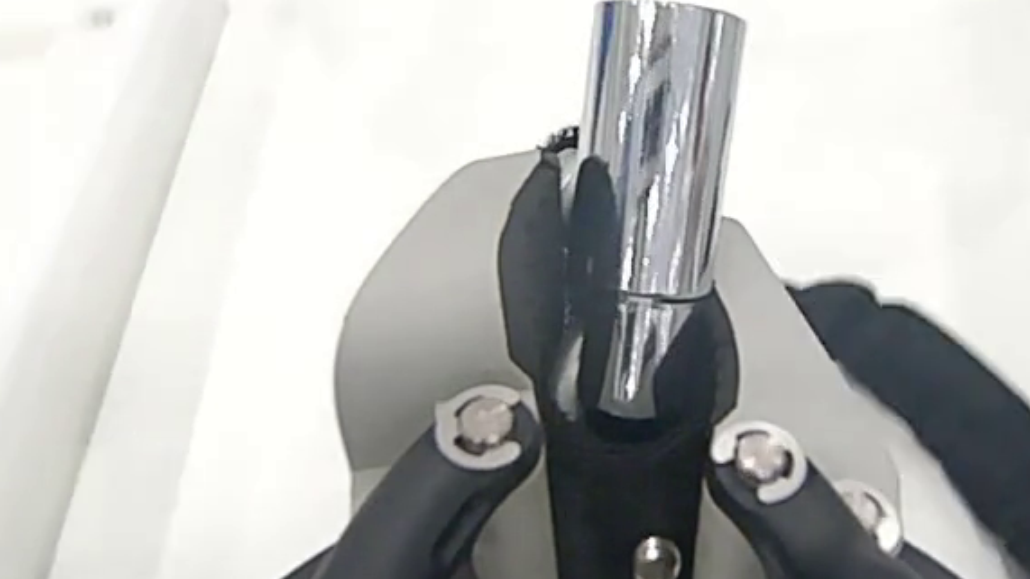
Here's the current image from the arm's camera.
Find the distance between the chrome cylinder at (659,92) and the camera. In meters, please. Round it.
0.11 m, roughly.
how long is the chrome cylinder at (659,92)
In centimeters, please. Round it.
It's about 5 cm long.
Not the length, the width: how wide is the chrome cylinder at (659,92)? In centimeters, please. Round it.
My estimate is 2 cm.
